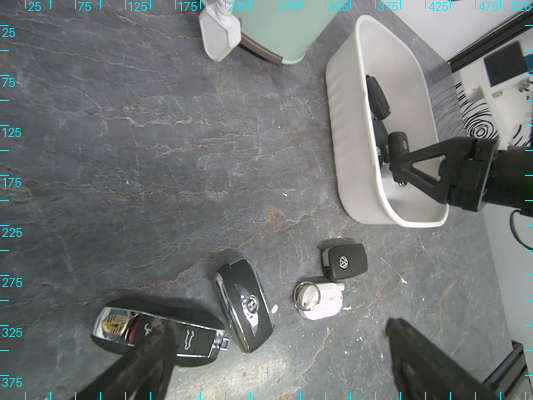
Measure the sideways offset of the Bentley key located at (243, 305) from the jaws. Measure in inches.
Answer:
1.1 inches to the left
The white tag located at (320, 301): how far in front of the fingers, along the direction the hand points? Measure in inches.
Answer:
approx. 3.6 inches
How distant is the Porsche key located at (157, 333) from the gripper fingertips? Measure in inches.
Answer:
approx. 1.9 inches
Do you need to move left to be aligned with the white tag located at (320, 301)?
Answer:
no
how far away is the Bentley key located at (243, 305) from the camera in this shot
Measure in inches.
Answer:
approx. 6.7 inches
